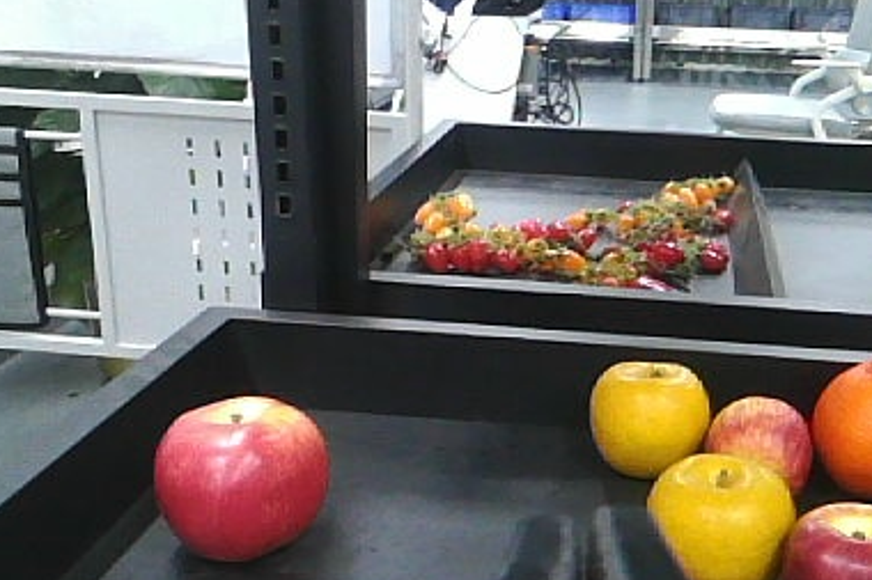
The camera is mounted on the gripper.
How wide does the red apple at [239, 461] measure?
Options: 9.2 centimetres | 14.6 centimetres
9.2 centimetres
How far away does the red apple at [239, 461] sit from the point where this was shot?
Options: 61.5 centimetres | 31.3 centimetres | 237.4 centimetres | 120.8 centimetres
61.5 centimetres
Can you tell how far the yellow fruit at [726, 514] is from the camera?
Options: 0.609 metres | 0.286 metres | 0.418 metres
0.609 metres
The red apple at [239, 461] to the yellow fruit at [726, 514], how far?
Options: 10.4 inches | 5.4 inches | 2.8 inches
10.4 inches
